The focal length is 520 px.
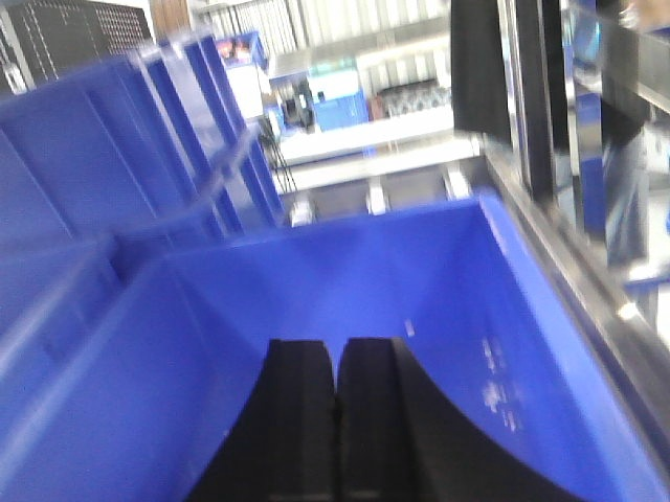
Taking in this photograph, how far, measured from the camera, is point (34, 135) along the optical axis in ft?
1.647

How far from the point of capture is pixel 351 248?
1.681 feet

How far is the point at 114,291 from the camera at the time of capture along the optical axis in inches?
20.80

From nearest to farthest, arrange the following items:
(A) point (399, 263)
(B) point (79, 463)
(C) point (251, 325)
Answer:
(B) point (79, 463)
(A) point (399, 263)
(C) point (251, 325)

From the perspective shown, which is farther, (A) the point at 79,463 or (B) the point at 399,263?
(B) the point at 399,263

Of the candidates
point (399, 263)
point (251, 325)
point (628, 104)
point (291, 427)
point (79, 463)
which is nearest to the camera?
point (291, 427)

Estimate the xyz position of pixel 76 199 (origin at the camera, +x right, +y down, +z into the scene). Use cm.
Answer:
(-26.5, -3.9, 53.4)

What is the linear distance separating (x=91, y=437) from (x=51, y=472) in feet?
0.141

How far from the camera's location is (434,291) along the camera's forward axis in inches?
20.84

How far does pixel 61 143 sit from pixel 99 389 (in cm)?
25.0

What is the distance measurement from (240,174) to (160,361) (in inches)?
11.93

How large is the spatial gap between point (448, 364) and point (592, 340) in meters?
0.137

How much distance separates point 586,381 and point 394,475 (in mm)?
237

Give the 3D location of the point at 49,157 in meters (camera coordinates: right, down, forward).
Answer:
(-0.281, -0.079, 0.513)

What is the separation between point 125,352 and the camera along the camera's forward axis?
17.11 inches

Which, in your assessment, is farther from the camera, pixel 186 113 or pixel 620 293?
pixel 186 113

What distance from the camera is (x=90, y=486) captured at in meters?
0.366

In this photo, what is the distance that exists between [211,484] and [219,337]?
519 millimetres

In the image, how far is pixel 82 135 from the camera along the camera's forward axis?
1.646ft

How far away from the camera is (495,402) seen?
0.481 m

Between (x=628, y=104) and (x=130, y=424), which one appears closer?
(x=130, y=424)

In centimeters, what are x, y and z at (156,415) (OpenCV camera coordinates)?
(-15.8, 15.8, 46.2)

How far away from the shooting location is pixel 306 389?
9.4cm
